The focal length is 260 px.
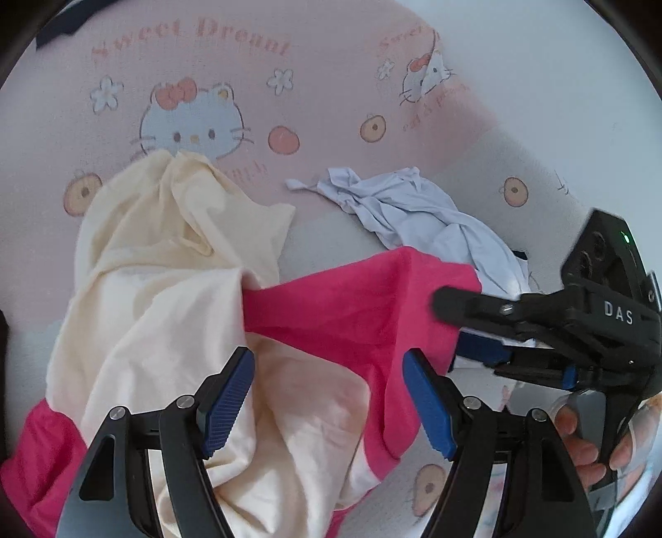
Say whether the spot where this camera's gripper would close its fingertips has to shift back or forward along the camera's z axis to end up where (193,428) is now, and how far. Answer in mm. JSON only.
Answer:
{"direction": "back", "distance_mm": 67}

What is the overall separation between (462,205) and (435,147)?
0.15 metres

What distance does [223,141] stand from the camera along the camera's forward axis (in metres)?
0.35

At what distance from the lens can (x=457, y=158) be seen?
46.3 centimetres

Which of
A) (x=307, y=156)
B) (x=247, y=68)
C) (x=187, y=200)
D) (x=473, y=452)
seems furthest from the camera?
(x=307, y=156)

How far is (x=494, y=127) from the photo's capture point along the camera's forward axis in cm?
36.6

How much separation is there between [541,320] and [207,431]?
12.4cm

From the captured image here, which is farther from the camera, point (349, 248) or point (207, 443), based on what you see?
point (349, 248)

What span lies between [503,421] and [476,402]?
0.54 inches

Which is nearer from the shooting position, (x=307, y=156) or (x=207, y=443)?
(x=207, y=443)

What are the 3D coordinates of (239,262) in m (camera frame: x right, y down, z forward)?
(-0.081, -0.016, 0.225)

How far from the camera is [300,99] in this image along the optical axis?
1.291ft

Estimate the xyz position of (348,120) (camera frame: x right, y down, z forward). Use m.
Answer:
(0.045, -0.342, 0.470)

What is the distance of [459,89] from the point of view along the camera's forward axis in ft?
1.25

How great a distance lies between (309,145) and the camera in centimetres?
45.2

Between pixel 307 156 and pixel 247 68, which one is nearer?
pixel 247 68

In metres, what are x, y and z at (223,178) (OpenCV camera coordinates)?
(-0.120, -0.116, 0.260)

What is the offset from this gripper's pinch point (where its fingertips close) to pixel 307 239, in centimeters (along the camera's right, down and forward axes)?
(-2.6, -8.5, 19.1)

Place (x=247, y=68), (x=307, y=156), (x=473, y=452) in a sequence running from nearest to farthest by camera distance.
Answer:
1. (x=473, y=452)
2. (x=247, y=68)
3. (x=307, y=156)

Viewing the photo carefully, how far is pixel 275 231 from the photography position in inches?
11.89

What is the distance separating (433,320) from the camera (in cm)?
11.8

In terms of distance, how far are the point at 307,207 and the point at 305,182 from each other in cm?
6.0

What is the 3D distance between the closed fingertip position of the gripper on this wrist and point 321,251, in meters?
0.20

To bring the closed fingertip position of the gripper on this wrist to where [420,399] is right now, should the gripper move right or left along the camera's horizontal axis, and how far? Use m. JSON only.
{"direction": "right", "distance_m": 0.037}

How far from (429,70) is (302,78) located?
0.998 feet

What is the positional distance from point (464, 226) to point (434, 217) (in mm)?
52

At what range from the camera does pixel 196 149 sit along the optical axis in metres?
0.32
